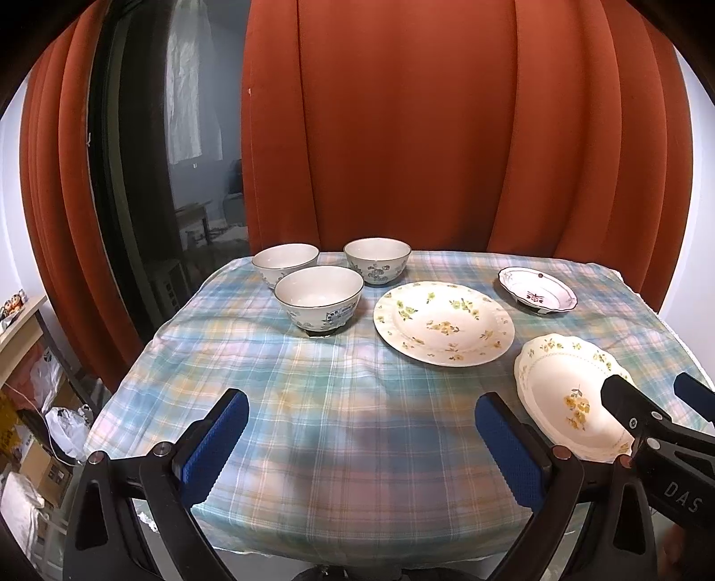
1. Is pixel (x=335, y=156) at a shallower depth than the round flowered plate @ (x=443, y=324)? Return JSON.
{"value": false}
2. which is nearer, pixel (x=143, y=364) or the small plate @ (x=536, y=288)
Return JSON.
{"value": "pixel (x=143, y=364)"}
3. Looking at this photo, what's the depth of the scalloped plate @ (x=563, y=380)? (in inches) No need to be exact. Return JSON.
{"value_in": 11}
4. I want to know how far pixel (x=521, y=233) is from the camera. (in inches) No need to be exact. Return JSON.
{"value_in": 24}
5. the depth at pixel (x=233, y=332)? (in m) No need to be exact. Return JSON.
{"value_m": 0.40}
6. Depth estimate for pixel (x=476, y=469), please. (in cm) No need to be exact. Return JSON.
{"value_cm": 22}
